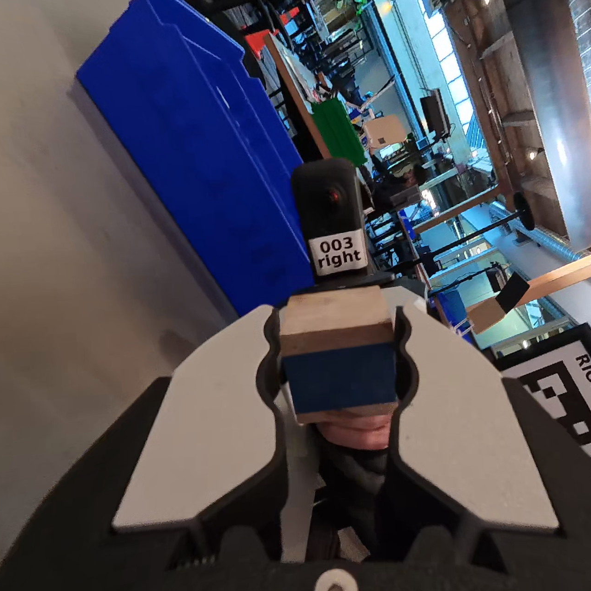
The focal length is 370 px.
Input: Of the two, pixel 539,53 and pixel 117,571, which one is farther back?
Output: Pixel 539,53.
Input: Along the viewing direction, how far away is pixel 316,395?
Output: 13.2 centimeters.
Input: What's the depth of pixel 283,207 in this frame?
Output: 55.4 centimeters.
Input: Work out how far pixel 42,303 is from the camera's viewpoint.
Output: 23.2 centimeters.
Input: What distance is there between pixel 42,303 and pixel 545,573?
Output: 25.9 centimeters.
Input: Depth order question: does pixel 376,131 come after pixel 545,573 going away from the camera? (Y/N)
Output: Y.
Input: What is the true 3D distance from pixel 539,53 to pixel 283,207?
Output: 419.3 centimeters.
